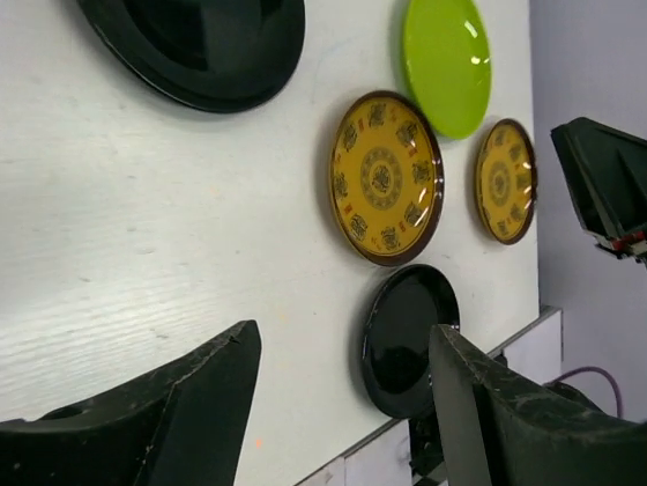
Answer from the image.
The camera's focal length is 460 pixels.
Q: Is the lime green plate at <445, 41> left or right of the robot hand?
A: Right.
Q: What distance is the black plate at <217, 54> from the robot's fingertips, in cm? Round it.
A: 22cm.
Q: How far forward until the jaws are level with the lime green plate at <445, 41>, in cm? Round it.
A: 39cm.
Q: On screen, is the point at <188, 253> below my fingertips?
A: No.
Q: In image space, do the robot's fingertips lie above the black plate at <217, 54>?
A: No.
